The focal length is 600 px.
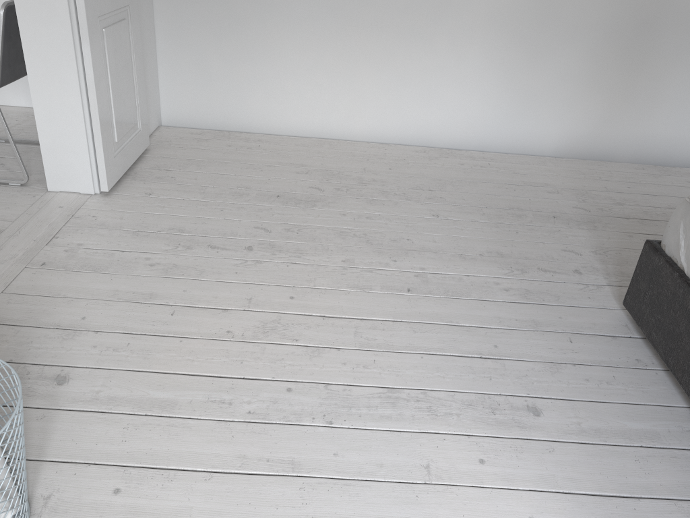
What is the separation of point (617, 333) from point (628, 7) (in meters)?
2.23

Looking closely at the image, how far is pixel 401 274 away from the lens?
7.84ft

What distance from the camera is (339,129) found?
3800 millimetres

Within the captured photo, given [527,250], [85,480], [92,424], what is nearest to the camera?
[85,480]

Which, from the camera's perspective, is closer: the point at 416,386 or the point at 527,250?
the point at 416,386

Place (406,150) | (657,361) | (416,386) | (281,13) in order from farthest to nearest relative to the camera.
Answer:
(406,150), (281,13), (657,361), (416,386)

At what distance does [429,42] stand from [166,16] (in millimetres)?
1543

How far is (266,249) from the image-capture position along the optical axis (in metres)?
2.48

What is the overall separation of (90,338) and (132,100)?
1.56m

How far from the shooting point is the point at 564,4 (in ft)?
11.2

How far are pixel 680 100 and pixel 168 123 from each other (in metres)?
3.20

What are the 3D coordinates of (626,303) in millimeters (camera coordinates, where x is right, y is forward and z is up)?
(1051, 2232, -173)

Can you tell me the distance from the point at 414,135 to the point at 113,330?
2.44m

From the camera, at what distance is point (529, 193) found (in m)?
3.25

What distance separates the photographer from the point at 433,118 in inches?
148

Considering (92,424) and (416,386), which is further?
(416,386)

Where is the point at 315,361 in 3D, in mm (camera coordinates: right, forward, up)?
(-92, 1885, -331)

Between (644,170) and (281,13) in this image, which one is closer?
(281,13)

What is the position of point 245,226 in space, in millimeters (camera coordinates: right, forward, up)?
(-440, 2648, 136)

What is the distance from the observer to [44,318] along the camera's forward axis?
196 centimetres

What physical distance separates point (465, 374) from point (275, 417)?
621 mm

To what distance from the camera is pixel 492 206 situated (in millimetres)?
3057

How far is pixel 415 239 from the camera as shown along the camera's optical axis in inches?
105
